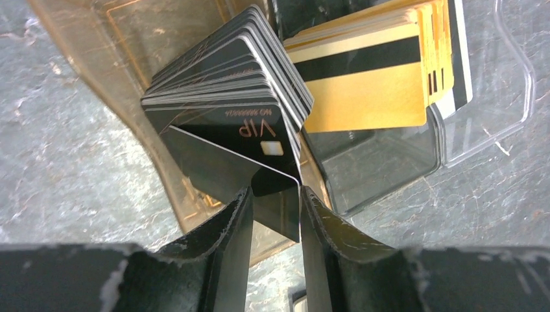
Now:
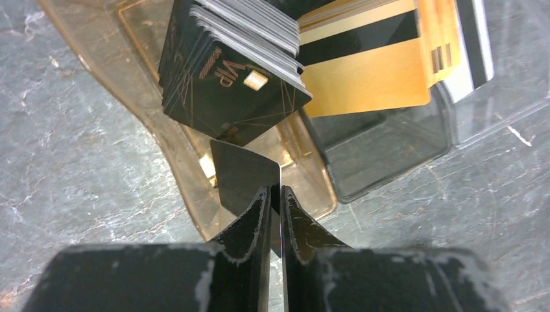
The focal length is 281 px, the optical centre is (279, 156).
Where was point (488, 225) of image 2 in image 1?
[471, 230]
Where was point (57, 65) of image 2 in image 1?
[59, 72]
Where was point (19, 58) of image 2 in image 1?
[16, 64]
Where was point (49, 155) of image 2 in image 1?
[44, 168]
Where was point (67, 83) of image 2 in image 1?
[68, 91]
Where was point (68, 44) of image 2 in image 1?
[72, 50]
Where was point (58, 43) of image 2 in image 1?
[61, 49]
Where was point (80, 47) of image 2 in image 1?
[85, 54]
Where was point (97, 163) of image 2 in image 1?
[97, 176]
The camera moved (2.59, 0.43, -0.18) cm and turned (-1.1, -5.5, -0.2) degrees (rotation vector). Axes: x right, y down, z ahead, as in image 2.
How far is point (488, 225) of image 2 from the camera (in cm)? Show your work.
Same point in image 1: (471, 230)
Lens distortion: small
Without the rotation = (471, 230) rotated by (1.1, 5.5, 0.2) degrees = (512, 230)
Disparity in x = 512 − 488 = 24 px
Pixels from centre = 512 − 279 = 233 px
Depth = (focal length × move right − pixels from centre × move ahead) ÷ disparity = (281 × 2.59 − 233 × (-0.18)) ÷ 24 = (727.79 − (-41.94)) ÷ 24 = 769.73 ÷ 24 = 32.1 cm
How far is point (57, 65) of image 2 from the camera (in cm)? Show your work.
Same point in image 1: (59, 72)
Lens distortion: small
Without the rotation = (59, 72) rotated by (1.1, 5.5, 0.2) degrees = (99, 71)
Disparity in x = 99 − 57 = 42 px
Pixels from centre = 99 − 279 = -180 px
Depth = (focal length × move right − pixels from centre × move ahead) ÷ disparity = (281 × 2.59 − (-180) × (-0.18)) ÷ 42 = (727.79 − 32.4) ÷ 42 = 695.39 ÷ 42 = 16.6 cm
